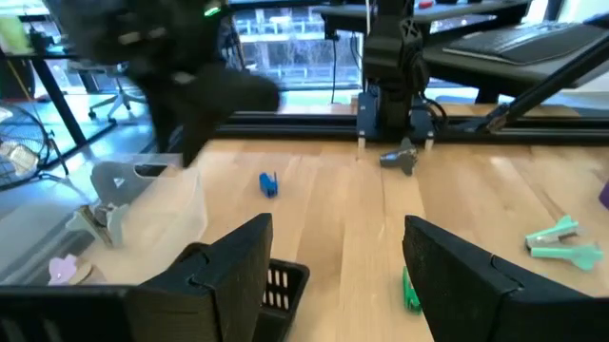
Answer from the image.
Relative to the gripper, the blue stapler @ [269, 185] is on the left.
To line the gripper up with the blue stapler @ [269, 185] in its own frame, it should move 6.2cm left and 10.0cm down.
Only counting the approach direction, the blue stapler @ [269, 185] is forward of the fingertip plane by 28.5cm.
